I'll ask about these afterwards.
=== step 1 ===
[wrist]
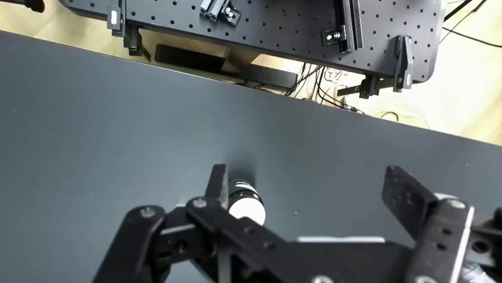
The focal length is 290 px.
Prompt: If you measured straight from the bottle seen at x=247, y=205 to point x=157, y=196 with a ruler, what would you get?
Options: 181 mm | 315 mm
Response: 181 mm

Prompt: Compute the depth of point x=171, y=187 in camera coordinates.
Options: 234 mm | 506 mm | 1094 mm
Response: 506 mm

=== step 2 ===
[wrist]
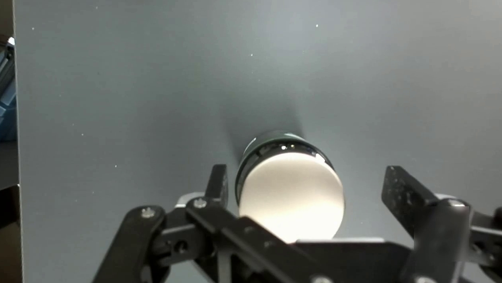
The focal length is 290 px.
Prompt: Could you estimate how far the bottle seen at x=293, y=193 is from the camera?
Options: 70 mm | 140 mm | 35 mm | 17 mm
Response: 140 mm

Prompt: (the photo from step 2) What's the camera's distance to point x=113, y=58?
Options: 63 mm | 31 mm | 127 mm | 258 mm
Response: 258 mm

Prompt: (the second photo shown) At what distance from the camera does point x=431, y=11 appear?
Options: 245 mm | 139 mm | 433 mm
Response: 245 mm

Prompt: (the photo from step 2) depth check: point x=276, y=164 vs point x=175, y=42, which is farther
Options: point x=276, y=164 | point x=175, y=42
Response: point x=175, y=42

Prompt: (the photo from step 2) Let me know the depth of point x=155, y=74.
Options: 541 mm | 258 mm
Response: 258 mm

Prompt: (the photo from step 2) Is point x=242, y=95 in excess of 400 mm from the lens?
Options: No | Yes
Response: No

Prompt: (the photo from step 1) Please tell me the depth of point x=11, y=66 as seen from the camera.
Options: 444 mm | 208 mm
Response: 444 mm

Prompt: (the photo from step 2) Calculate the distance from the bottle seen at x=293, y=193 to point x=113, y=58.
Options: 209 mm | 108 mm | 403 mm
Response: 209 mm

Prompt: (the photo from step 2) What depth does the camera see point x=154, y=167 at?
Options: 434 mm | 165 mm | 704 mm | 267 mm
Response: 267 mm

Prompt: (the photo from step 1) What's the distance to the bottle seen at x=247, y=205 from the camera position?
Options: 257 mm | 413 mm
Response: 413 mm

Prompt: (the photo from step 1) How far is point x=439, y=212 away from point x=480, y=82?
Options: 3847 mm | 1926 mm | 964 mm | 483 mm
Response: 1926 mm

